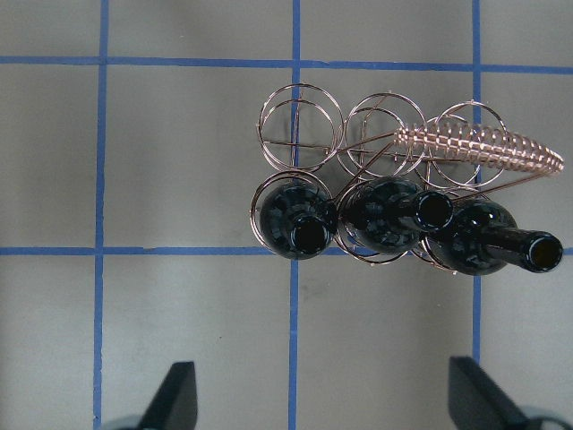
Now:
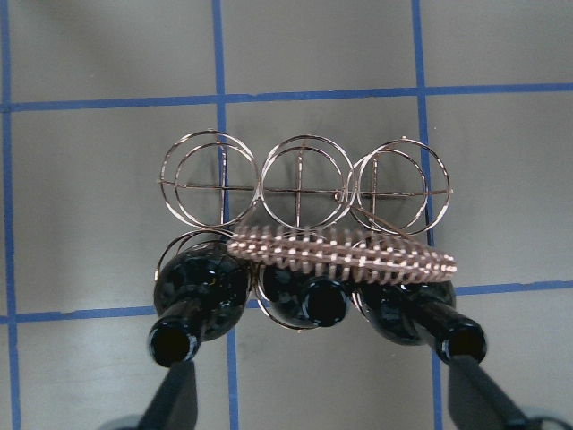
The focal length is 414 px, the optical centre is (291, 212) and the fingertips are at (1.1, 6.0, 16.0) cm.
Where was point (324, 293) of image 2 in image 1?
[433, 201]
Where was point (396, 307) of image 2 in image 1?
[464, 241]
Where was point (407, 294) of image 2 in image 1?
[478, 227]
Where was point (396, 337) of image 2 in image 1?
[463, 266]
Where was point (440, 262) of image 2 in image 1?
[551, 157]
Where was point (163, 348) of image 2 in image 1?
[304, 238]
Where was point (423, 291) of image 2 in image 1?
[493, 223]
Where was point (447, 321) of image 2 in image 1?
[524, 235]
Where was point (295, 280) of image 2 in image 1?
[386, 209]
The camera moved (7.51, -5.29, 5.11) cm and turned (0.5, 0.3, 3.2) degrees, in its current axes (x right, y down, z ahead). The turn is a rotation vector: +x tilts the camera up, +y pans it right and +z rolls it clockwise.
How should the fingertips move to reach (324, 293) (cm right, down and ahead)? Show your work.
Match in image 1: (433, 201)
Lens distortion: small
Without the rotation = (433, 201) rotated by (-0.5, -0.3, -3.2) degrees = (430, 197)
Parallax in x = 430 − 324 = 106 px
Pixels from centre = 430 − 291 = 139 px
Depth = (focal length × move right − pixels from centre × move ahead) ÷ parallax = (414 × 7.51 − 139 × 5.11) ÷ 106 = (3109.14 − 710.29) ÷ 106 = 2398.85 ÷ 106 = 22.6 cm
Right of the camera = (x − centre x) × depth ÷ focal length = (324 − 291) × 22.6 ÷ 414 = 1.8 cm
Down from the camera = (y − centre y) × depth ÷ focal length = (293 − 212) × 22.6 ÷ 414 = 4.4 cm
Offset = (right, down, depth) − fingertips = (1.8, 4.4, 22.6) − (1.1, 6.0, 16.0) = (0.7, -1.6, 6.6) cm
Would the fingertips close on that exact spot? no
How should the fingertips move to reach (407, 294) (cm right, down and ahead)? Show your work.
Match in image 1: (478, 227)
Lens distortion: small
Without the rotation = (478, 227) rotated by (-0.5, -0.3, -3.2) degrees = (476, 220)
Parallax in y = 220 − 294 = -74 px
Pixels from centre = 220 − 212 = 8 px
Depth = (focal length × move down − pixels from centre × move ahead) ÷ parallax = (414 × (-5.29) − 8 × 5.11) ÷ (-74) = (-2190.06 − 40.88) ÷ (-74) = -2230.94 ÷ (-74) = 30.1 cm
Right of the camera = (x − centre x) × depth ÷ focal length = (407 − 291) × 30.1 ÷ 414 = 8.4 cm
Down from the camera = (y − centre y) × depth ÷ focal length = (294 − 212) × 30.1 ÷ 414 = 6.0 cm
Offset = (right, down, depth) − fingertips = (8.4, 6.0, 30.1) − (1.1, 6.0, 16.0) = (7.3, 0.0, 14.1) cm
Would the fingertips close on that exact spot? no
